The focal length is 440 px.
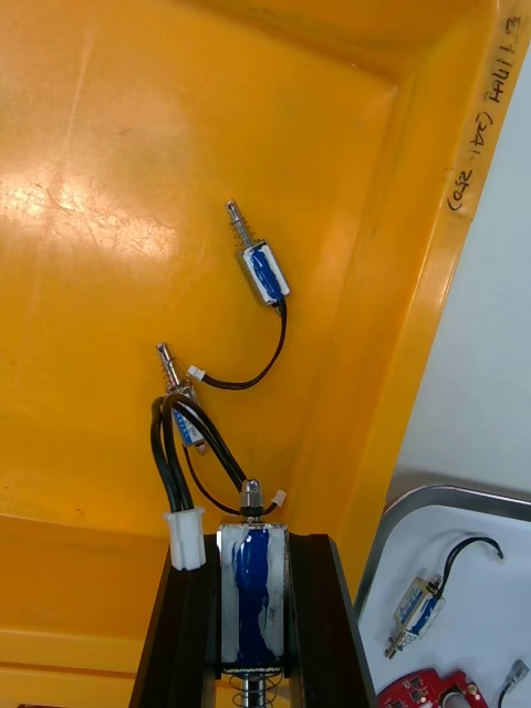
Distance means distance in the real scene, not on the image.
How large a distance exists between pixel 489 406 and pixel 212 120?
0.227m

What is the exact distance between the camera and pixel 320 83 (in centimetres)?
21.7

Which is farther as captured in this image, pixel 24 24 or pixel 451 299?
pixel 451 299

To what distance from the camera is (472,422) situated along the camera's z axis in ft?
0.864

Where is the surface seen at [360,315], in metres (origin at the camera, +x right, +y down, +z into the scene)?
(0.051, -0.013, 0.210)

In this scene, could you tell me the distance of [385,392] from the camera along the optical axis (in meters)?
0.177

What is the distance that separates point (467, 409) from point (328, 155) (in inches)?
6.64

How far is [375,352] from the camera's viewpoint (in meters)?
0.189

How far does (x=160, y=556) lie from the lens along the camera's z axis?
23.1 centimetres

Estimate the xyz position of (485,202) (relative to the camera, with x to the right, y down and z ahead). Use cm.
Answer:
(13.0, -7.9, 24.4)

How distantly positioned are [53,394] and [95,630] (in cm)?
10.8

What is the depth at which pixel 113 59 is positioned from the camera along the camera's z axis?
0.201 m

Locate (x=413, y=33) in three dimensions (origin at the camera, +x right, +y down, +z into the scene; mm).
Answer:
(70, -137, 189)

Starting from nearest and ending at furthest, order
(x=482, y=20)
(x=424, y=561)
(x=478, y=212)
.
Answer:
(x=482, y=20) → (x=478, y=212) → (x=424, y=561)

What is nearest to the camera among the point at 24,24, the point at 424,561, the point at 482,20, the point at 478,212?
the point at 482,20

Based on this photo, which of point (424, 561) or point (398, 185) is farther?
point (424, 561)

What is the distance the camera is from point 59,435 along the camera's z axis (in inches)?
8.84

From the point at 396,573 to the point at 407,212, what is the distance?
8.53 inches

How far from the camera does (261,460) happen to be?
24.4 cm

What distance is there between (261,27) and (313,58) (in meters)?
0.029

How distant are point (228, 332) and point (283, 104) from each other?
0.118 m

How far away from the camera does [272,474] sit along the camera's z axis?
0.246 m

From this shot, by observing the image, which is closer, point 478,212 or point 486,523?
point 478,212
